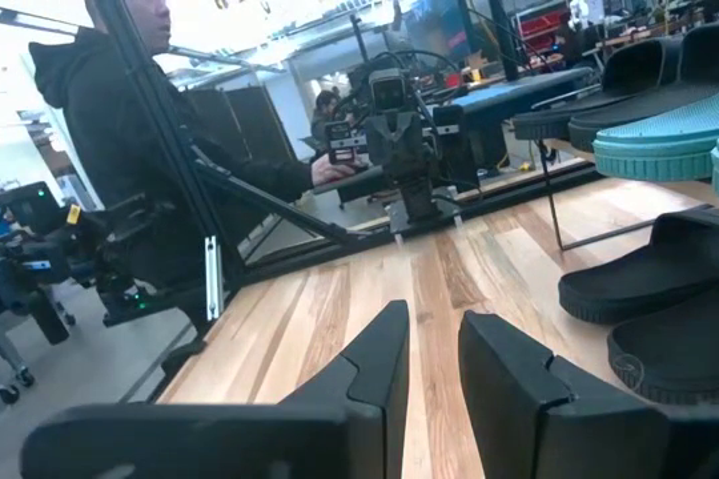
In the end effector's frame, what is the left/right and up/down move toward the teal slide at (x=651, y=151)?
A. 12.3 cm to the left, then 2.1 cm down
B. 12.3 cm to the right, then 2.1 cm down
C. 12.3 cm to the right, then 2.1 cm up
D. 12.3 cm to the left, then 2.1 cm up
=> C
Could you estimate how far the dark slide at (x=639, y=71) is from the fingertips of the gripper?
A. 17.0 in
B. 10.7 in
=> A
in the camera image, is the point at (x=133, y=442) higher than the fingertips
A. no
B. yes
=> A
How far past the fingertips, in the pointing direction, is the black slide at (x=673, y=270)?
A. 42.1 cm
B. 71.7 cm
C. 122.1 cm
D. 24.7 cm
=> D
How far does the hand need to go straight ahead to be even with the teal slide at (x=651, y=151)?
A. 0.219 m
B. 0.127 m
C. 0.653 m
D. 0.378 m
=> B
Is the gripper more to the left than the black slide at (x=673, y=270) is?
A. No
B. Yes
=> B
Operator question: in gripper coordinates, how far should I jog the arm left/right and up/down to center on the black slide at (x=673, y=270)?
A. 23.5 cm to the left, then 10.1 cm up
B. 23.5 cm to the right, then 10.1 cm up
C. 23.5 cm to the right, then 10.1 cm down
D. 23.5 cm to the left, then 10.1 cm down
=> C
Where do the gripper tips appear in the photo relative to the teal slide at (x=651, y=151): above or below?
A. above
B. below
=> B
